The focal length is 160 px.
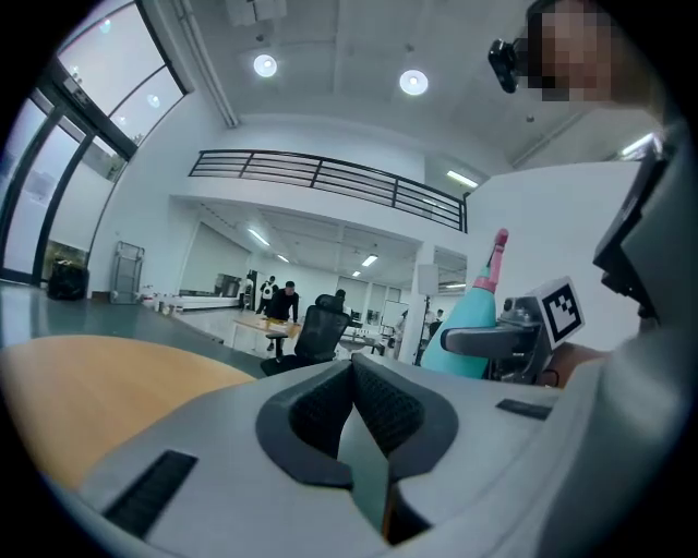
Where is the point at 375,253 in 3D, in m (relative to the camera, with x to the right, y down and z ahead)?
(0.644, -0.537, 4.076)

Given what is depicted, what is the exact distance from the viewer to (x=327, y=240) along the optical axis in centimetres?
384.3

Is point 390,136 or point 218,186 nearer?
point 218,186

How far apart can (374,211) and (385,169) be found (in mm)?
1159

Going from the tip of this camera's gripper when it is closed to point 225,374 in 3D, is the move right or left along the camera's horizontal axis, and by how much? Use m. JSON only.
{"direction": "left", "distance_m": 0.443}

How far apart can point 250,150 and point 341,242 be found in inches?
108.35

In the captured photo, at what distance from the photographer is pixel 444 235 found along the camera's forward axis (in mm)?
2542

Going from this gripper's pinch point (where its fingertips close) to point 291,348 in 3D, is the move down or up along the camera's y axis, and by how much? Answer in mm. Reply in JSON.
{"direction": "down", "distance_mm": 1833}

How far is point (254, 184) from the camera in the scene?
2.29 meters

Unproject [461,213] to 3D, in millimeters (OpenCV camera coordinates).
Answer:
(2200, -1217, 2770)

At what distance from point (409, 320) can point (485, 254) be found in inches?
62.64

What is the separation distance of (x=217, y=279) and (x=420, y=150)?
6741 mm

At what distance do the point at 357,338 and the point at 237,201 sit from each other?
2.93 m

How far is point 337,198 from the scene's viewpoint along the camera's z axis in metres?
2.42

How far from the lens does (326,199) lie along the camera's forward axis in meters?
2.39

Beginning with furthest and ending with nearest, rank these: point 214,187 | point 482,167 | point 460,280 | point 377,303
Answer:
1. point 377,303
2. point 460,280
3. point 482,167
4. point 214,187

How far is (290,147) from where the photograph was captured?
2.67 metres

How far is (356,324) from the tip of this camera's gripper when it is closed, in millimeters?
6327

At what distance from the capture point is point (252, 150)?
2.47 m

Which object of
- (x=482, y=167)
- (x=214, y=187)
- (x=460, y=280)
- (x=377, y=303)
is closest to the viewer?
(x=214, y=187)

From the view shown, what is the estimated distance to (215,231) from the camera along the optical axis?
388.5 centimetres

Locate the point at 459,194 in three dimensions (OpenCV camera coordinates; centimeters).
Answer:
(329.2, -241.6, 412.8)

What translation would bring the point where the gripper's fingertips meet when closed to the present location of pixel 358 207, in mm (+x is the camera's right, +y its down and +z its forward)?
(119, -1095, 2330)

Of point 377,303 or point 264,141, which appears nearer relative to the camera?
point 264,141

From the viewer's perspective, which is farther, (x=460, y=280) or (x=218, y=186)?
(x=460, y=280)

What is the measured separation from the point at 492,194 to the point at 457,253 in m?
1.18

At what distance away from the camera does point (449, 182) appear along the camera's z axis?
3.98m
